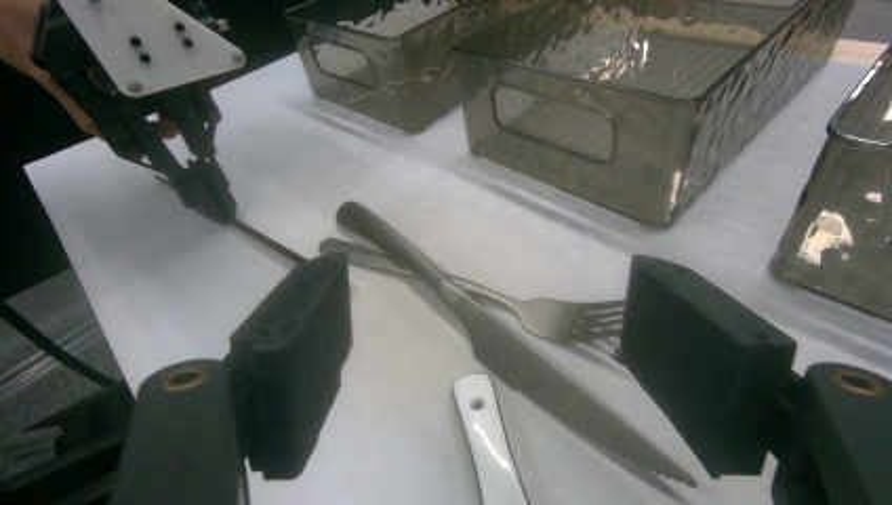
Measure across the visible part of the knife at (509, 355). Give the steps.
Actual size ≈ 2.0 cm
Edges: (495, 373), (523, 339)
Size in the image = √((523 - 495)² + (373 - 339)²) = 44 px
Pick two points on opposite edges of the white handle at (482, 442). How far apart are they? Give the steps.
Actual size ≈ 1.4 cm
Edges: (469, 447), (505, 436)
Size in the image = √((505 - 469)² + (447 - 436)²) = 38 px
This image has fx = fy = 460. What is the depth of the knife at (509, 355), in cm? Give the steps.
Depth = focal length × actual size / size in the image = 460 × 2.0 / 44 = 20.9 cm
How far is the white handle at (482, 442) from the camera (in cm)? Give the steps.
Depth = focal length × actual size / size in the image = 460 × 1.4 / 38 = 16.9 cm
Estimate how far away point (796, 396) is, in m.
0.067
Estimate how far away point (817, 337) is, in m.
0.192
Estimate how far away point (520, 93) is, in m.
0.262
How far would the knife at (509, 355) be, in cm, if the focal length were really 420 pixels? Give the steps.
Depth = focal length × actual size / size in the image = 420 × 2.0 / 44 = 19.1 cm
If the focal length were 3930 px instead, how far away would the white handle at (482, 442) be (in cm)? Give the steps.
Depth = focal length × actual size / size in the image = 3930 × 1.4 / 38 = 144.8 cm
